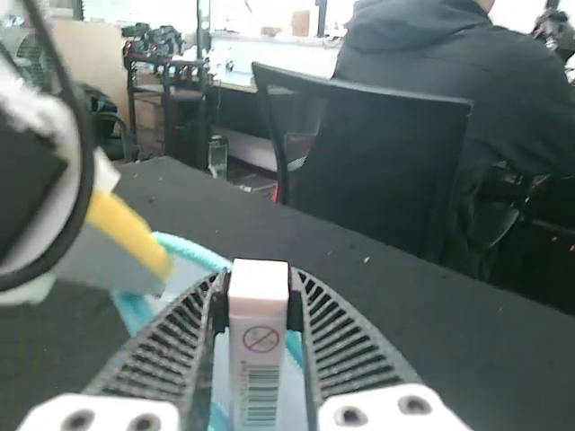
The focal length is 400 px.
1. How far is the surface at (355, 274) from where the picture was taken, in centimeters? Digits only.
40.9
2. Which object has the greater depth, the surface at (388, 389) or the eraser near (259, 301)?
eraser near (259, 301)
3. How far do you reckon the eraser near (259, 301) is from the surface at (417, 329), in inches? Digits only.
10.1
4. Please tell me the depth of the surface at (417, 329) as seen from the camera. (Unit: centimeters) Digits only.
34.2
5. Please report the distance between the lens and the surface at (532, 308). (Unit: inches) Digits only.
15.0
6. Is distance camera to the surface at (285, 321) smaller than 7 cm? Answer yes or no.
No.
